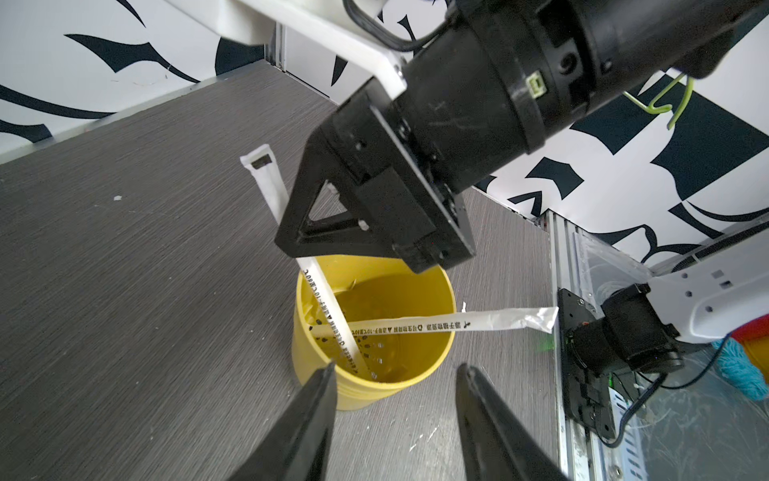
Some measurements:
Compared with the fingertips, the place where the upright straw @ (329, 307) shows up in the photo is higher.
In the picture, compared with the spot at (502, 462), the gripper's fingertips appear higher.
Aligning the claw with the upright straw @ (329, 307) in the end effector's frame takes 4.2 centimetres left and 3.6 centimetres down.
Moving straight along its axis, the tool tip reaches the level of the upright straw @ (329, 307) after 7.6 centimetres.
